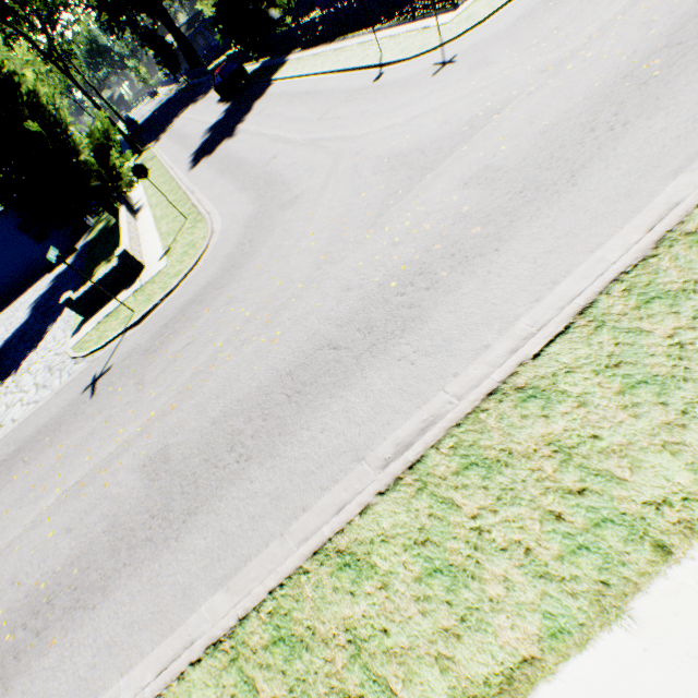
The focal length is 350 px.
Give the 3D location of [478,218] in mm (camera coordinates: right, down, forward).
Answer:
(2210, -2229, 5969)

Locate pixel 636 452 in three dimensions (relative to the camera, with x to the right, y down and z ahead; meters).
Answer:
(2.55, 0.92, 3.10)

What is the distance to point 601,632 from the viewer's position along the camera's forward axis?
260cm

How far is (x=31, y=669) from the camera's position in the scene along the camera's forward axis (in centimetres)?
502

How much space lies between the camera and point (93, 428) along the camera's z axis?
8.06 metres

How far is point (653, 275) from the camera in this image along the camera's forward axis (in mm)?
3914

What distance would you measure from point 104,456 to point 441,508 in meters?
7.02

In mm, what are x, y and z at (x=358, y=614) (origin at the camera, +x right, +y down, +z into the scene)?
(90, 2585, 3396)

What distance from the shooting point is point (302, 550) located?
4.02 m

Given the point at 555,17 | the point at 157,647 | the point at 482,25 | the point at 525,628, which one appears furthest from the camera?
the point at 482,25

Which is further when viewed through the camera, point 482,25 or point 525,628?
point 482,25

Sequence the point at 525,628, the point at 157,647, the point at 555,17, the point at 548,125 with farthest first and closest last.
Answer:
the point at 555,17 > the point at 548,125 > the point at 157,647 > the point at 525,628

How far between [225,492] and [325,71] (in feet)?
64.1

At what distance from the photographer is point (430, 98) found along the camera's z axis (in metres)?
9.62

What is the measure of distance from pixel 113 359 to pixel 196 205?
761 cm

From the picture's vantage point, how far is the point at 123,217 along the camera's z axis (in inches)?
634

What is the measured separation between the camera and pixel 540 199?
5.55 m

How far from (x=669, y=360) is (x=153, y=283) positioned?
12.7 metres

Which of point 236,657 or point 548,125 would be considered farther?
point 548,125

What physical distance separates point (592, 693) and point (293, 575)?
2.75 meters

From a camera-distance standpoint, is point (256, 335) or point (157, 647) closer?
point (157, 647)

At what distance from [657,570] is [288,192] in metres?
11.0

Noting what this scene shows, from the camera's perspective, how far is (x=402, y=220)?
696cm
